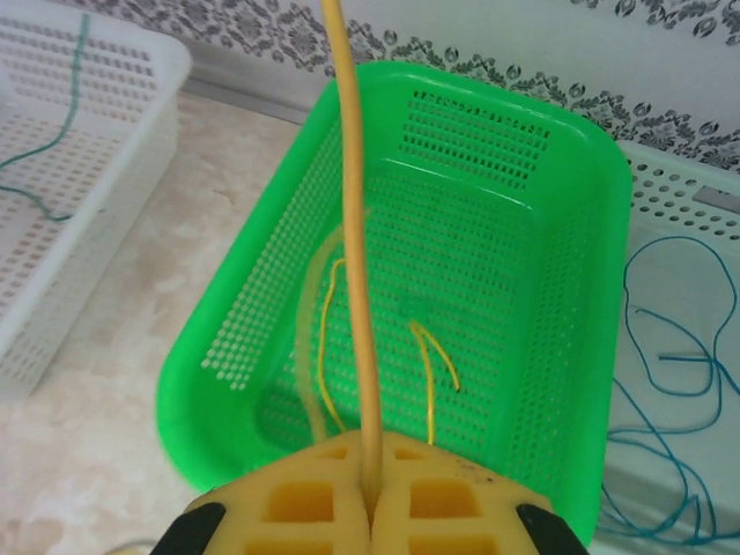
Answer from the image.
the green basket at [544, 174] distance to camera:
42.7 cm
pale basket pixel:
[694, 197]
